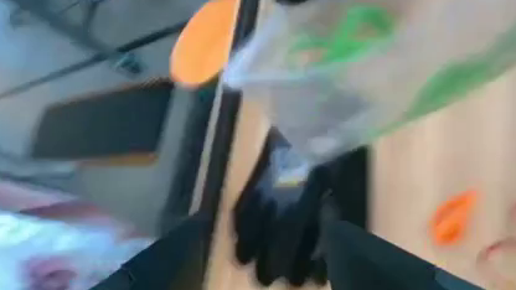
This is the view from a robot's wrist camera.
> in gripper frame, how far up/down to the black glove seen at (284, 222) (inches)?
Down by 5 in
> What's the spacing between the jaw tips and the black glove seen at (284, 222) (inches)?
Approximately 11 in
